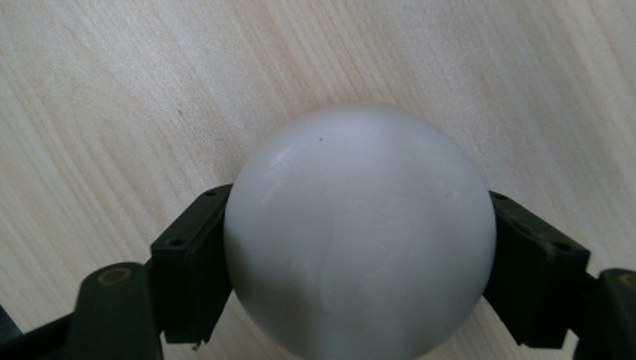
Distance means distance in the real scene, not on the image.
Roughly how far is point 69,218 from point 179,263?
0.072 metres

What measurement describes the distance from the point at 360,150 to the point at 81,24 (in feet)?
0.315

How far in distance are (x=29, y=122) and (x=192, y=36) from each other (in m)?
0.060

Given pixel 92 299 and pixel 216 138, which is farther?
pixel 216 138

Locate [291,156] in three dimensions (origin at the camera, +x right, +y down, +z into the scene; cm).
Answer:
(-0.5, -0.5, 6.7)

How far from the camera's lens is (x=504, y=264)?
0.252ft

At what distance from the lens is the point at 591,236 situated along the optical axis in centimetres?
10.7

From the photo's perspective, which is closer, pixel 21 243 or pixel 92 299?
pixel 92 299

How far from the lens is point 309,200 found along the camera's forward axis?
0.066m

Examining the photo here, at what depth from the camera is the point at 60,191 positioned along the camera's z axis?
10.8 centimetres

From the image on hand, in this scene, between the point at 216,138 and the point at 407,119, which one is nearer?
the point at 407,119

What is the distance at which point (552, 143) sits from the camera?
10.1 centimetres

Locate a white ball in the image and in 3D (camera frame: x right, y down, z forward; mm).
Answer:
(360, 233), at (9, 11, 65)

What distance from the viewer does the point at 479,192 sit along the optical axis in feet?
0.233

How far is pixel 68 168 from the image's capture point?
4.19 inches

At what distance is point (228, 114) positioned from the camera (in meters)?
0.102

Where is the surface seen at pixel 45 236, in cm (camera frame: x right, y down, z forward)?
(-9.3, 1.9, 11.1)
